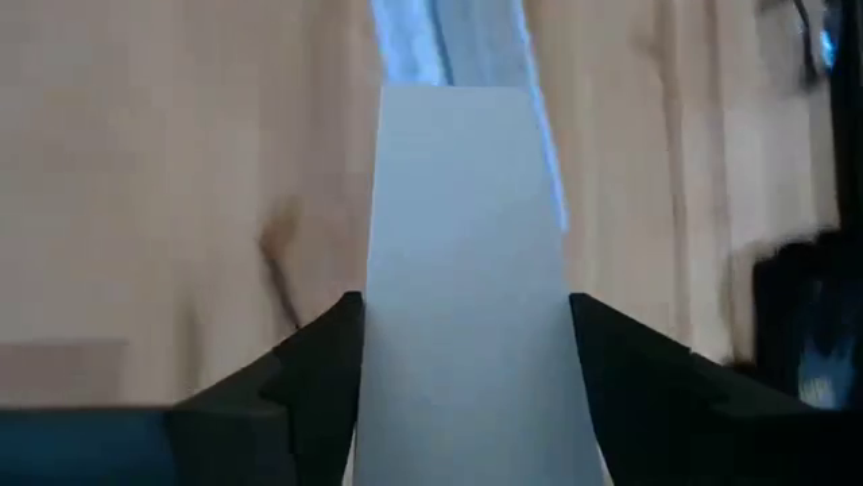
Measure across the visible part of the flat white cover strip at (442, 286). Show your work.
Physical size ≈ 4.5 cm
Endpoints: (367, 286), (565, 286)
Apparent size = 565 − 367 = 198 px
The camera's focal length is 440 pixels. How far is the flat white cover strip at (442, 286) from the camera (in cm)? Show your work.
Distance = focal length × physical size / apparent size = 440 × 4.5 / 198 = 10.0 cm
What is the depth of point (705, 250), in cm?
29.4
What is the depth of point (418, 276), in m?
0.099
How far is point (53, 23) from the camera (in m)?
0.156
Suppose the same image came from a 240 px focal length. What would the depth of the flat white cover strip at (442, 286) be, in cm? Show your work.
Distance = focal length × physical size / apparent size = 240 × 4.5 / 198 = 5.5 cm
